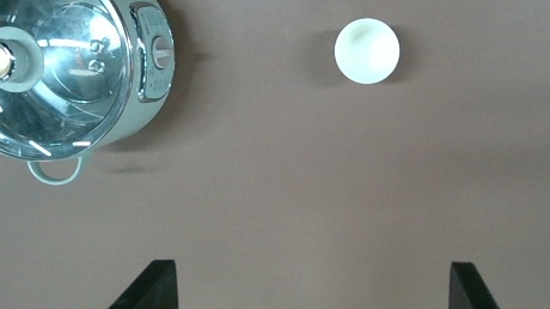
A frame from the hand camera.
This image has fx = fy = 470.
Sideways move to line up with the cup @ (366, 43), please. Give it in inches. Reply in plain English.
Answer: My estimate is 1.5 inches right.
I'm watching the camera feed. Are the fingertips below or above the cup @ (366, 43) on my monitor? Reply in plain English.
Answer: In the camera image, the fingertips are below the cup @ (366, 43).
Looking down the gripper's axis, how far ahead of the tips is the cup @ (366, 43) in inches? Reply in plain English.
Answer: Something like 16.2 inches.
